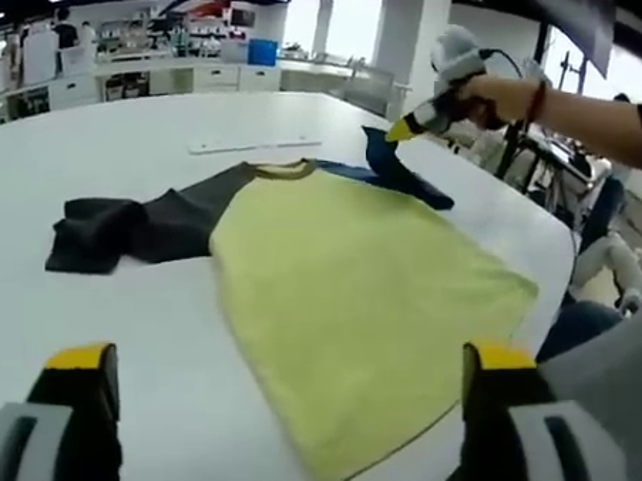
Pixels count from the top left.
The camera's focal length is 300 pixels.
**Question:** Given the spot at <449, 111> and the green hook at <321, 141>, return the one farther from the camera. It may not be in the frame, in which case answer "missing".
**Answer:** missing

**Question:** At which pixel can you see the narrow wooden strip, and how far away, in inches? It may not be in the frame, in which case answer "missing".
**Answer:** missing

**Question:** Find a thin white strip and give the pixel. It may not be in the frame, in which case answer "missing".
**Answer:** <254, 145>

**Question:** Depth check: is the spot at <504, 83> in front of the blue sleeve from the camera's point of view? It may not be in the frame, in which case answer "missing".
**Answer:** Yes

